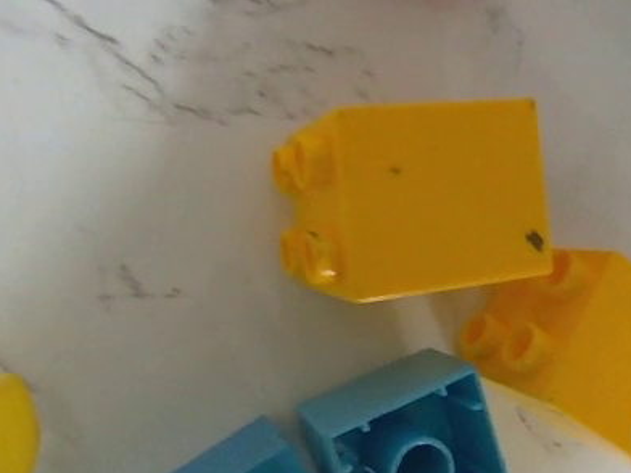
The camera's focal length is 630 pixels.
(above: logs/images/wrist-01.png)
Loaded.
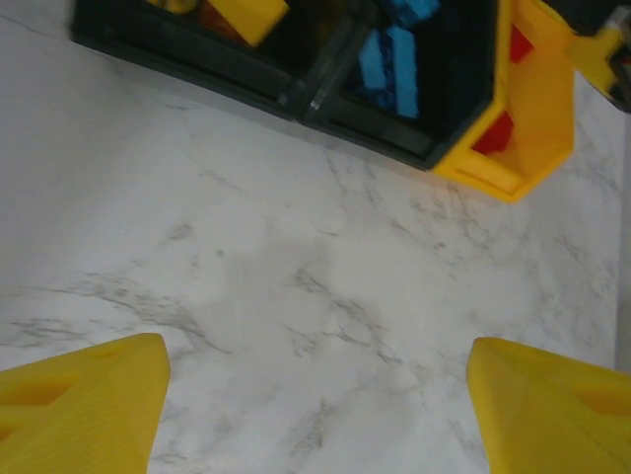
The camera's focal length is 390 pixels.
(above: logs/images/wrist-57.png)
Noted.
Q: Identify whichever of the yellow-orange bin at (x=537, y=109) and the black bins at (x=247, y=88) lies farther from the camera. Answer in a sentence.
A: In this photo, of the yellow-orange bin at (x=537, y=109) and the black bins at (x=247, y=88), the more distant one is the yellow-orange bin.
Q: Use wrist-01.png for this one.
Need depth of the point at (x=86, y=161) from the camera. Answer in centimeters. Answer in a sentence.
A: Along the camera's viewing axis, the point at (x=86, y=161) is 11.9 cm out.
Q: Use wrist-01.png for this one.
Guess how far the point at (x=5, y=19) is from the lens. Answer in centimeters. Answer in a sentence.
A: The point at (x=5, y=19) has a depth from the camera of 11.4 cm.
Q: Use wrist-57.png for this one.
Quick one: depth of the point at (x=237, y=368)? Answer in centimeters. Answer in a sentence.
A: The camera's distance to the point at (x=237, y=368) comes out to 23.6 cm.
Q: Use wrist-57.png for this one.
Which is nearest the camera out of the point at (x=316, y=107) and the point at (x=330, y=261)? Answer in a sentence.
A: Measured from the camera, the closer of the point at (x=316, y=107) and the point at (x=330, y=261) is the point at (x=316, y=107).
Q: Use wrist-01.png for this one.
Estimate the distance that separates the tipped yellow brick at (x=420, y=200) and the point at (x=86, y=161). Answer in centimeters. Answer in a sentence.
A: In the real scene, the tipped yellow brick at (x=420, y=200) and the point at (x=86, y=161) are separated by 6.3 cm, point to point.
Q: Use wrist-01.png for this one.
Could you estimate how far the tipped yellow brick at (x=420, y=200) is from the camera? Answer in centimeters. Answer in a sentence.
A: The tipped yellow brick at (x=420, y=200) sits 10.5 cm from the camera.
